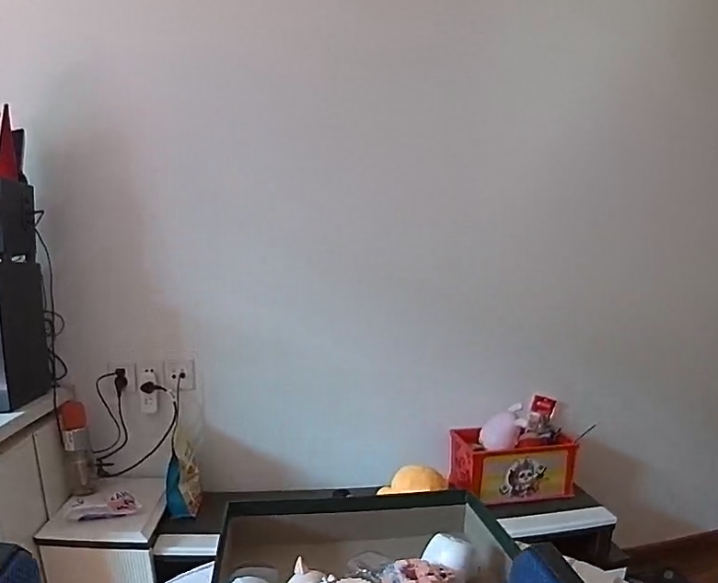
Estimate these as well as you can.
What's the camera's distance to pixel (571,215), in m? 1.68 meters.
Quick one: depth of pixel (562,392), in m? 1.67 meters.
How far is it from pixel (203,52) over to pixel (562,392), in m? 1.48 meters.
